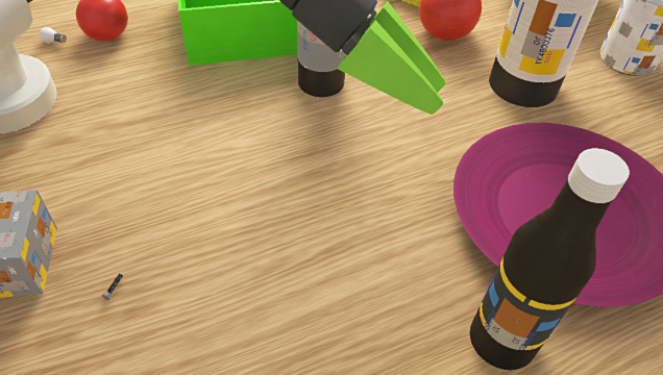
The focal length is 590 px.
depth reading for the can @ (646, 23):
0.731 metres.
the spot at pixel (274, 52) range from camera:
0.783 metres.
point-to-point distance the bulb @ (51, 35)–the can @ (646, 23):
0.759 metres.
